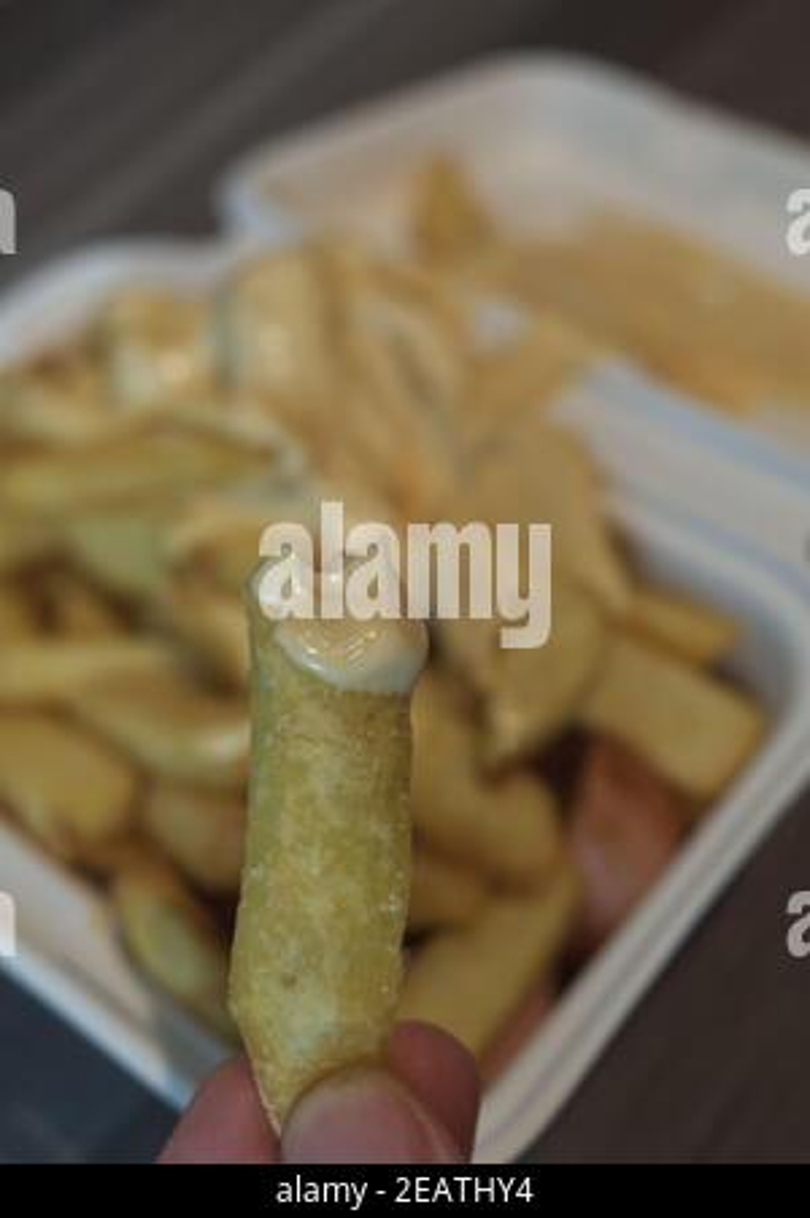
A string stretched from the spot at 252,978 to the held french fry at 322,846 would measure 2.2 cm.
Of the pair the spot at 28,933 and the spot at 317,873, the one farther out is the spot at 28,933.
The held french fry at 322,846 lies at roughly 27.8 cm from the camera.
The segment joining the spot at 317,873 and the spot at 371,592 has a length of 3.3 cm.
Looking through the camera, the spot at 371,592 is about 27.4 cm away.
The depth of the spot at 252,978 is 28.9 cm.
